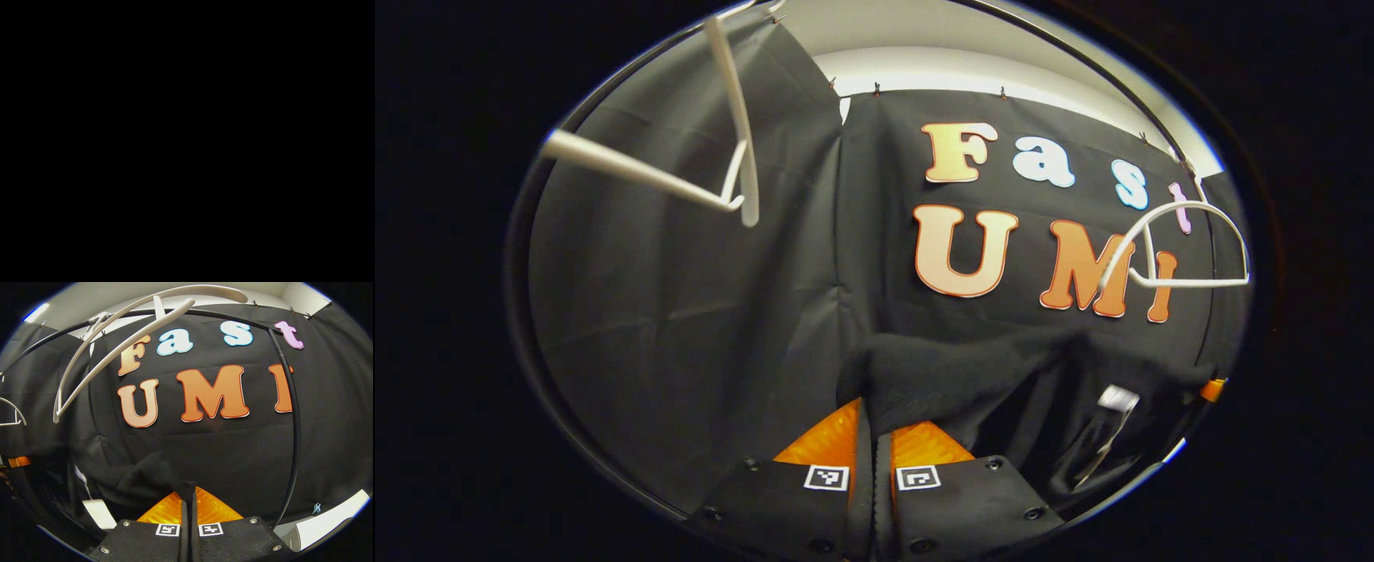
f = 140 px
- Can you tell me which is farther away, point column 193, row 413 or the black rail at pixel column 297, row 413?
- Point column 193, row 413 is the more distant one.
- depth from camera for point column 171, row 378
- 31.2 inches.
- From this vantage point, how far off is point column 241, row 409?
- Depth: 26.8 inches.
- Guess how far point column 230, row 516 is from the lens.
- Roughly 3.0 inches.
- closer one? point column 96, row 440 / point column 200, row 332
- Should be point column 200, row 332.
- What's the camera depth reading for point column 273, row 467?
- Roughly 26.4 inches from the viewpoint.
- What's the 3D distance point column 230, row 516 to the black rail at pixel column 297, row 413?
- It comes to 11.2 inches.
